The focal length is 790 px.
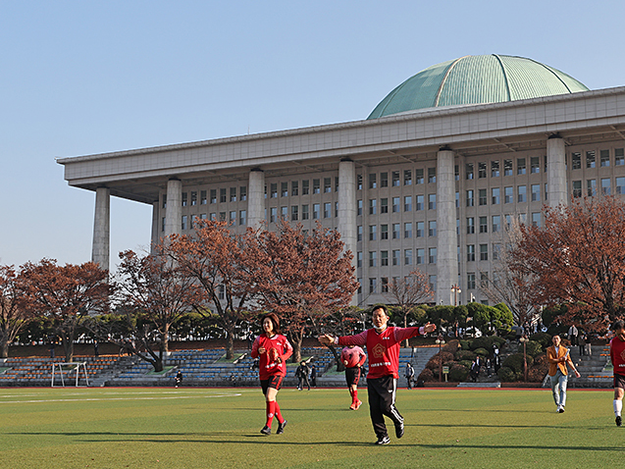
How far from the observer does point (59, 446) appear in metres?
12.1

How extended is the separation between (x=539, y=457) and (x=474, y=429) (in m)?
4.49

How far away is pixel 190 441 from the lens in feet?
41.7

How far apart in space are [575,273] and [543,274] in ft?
6.45

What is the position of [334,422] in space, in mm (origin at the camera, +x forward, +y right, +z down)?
(16569, 456, 3948)

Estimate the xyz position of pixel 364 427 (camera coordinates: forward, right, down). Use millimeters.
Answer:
(15083, 998, 3697)

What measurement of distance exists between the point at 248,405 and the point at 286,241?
33872 millimetres

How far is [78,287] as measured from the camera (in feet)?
227

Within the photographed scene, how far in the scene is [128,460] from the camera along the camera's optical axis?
33.5 ft

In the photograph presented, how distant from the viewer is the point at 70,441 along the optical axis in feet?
42.7

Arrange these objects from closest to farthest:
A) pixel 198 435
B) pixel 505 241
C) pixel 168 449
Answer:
pixel 168 449 → pixel 198 435 → pixel 505 241

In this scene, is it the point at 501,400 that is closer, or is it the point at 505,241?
the point at 501,400

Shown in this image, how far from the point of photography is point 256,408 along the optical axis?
21865 mm

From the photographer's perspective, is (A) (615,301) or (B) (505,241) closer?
(A) (615,301)

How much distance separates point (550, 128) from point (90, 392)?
56.5 m

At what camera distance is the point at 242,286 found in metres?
58.4

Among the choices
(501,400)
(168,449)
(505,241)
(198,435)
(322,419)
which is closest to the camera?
(168,449)

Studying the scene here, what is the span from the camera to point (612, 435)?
12.6 m

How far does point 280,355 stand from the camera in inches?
536

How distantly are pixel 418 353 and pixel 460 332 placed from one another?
23.6 feet

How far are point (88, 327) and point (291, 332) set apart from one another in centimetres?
2356

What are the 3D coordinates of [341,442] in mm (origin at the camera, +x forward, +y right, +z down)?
(12100, 453, 3202)
